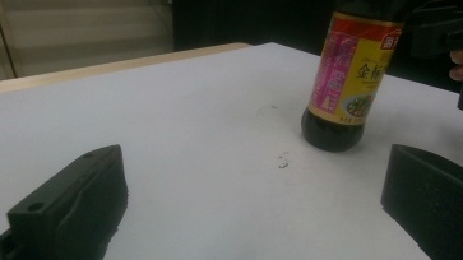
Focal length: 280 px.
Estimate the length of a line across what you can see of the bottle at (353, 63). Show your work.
True size ≈ 5.8 cm
Opposite edges: (322, 55), (384, 72)
Size in pixels = √((384 − 322)² + (72 − 55)²) = 64 px
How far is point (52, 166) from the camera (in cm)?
22.6
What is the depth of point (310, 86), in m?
0.45
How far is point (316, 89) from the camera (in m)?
0.28
